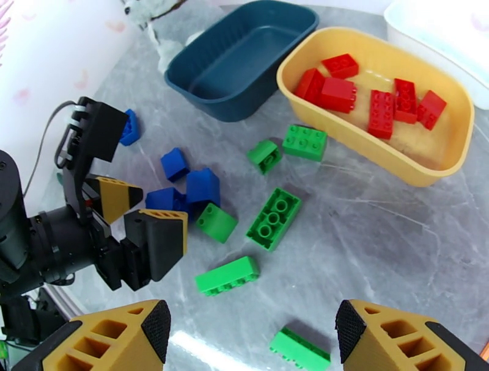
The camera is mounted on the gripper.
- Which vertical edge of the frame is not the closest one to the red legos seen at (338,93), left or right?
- Left.
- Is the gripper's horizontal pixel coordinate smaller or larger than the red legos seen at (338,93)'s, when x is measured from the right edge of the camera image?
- Larger.
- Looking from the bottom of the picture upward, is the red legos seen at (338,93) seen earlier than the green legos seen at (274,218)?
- No.
